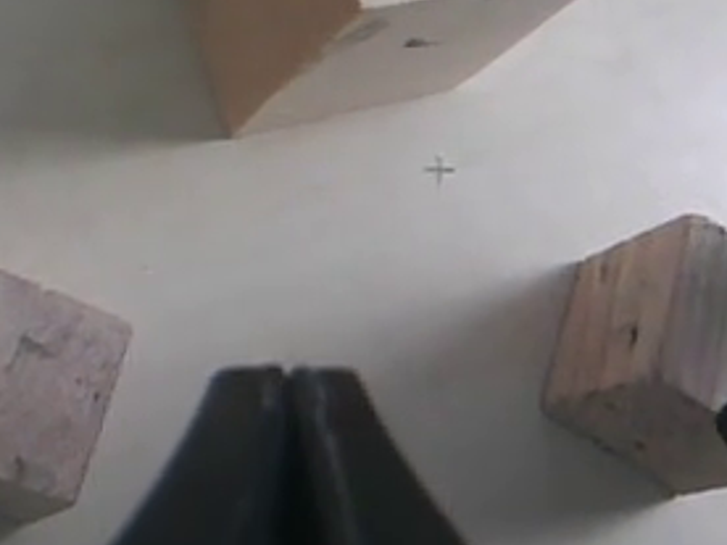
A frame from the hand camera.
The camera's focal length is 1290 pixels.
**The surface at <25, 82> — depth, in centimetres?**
roughly 32.0 cm

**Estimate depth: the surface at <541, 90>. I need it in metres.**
roughly 0.397 m

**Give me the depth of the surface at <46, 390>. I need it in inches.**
roughly 10.3 in

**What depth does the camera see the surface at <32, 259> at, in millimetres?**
roughly 309 mm

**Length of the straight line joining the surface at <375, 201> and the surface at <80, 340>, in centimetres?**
roughly 11.5 cm

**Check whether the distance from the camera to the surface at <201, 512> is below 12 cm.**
yes

